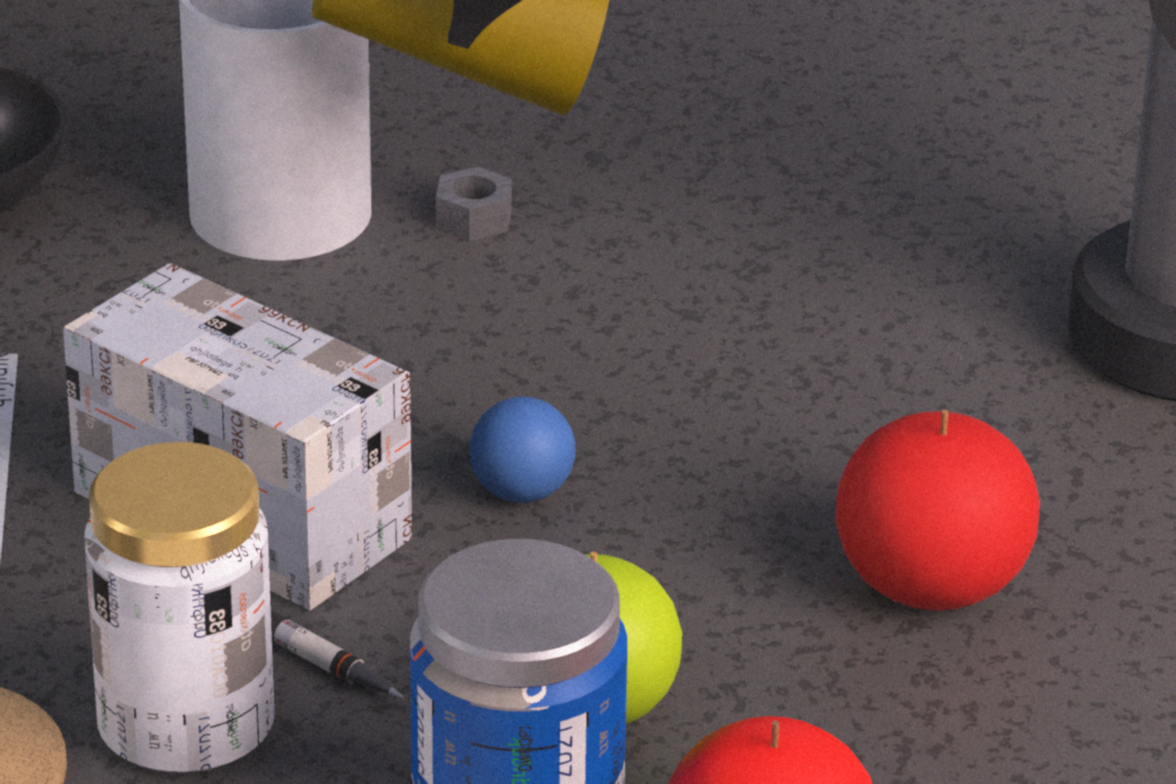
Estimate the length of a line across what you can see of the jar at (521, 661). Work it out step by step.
True size ≈ 7.5 cm
Endpoints: (410, 661), (627, 661)
Size in pixels = 627 − 410 = 217 px
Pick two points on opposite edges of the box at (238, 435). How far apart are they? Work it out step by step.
True size ≈ 15.0 cm
Endpoints: (65, 356), (411, 515)
Size in pixels = √((411 − 65)² + (515 − 356)²) = 381 px
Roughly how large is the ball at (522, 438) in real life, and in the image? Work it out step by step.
True size ≈ 4.2 cm
Endpoints: (522, 397), (522, 502)
Size in pixels = 502 − 397 = 105 px
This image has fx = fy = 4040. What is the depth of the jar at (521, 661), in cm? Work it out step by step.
Depth = focal length × true size / size in pixels = 4040 × 7.5 / 217 = 139.6 cm
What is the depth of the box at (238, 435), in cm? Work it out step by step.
Depth = focal length × true size / size in pixels = 4040 × 15.0 / 381 = 159.1 cm
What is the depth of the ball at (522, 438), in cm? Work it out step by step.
Depth = focal length × true size / size in pixels = 4040 × 4.2 / 105 = 161.6 cm
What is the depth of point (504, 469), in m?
1.61
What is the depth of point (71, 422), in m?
1.62
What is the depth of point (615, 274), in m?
1.78
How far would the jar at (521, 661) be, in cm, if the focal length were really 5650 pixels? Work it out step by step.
Depth = focal length × true size / size in pixels = 5650 × 7.5 / 217 = 195.3 cm
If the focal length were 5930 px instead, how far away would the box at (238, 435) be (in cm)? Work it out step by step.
Depth = focal length × true size / size in pixels = 5930 × 15.0 / 381 = 233.5 cm
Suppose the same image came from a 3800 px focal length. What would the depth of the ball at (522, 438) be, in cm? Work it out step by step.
Depth = focal length × true size / size in pixels = 3800 × 4.2 / 105 = 152.0 cm
